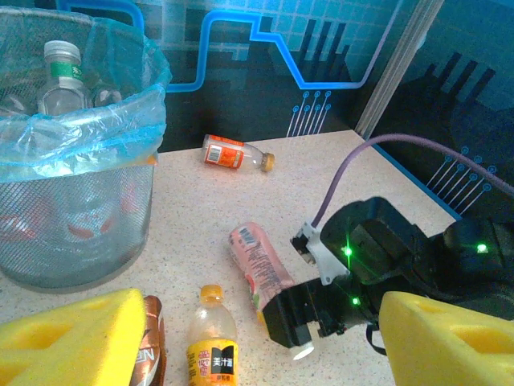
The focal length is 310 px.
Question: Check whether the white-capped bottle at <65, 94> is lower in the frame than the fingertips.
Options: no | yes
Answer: no

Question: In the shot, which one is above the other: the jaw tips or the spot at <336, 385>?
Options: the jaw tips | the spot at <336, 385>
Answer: the jaw tips

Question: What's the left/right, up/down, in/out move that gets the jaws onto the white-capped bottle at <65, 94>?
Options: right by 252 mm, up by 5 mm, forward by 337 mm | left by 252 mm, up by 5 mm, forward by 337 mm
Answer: left by 252 mm, up by 5 mm, forward by 337 mm

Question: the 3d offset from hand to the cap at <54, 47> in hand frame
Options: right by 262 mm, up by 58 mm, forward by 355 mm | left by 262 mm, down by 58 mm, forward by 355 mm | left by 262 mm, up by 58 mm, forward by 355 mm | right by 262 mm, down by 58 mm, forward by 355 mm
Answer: left by 262 mm, up by 58 mm, forward by 355 mm

